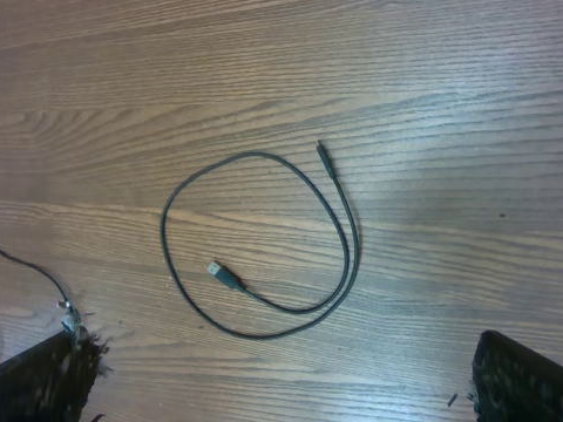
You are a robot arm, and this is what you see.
The actual distance between the point at (2, 385) and the point at (42, 137) is close to 54 centimetres.
From the lens, the point at (509, 363) is about 8 centimetres away.
Of the point at (2, 385) and the point at (42, 137), the more remote from the camera is the point at (42, 137).
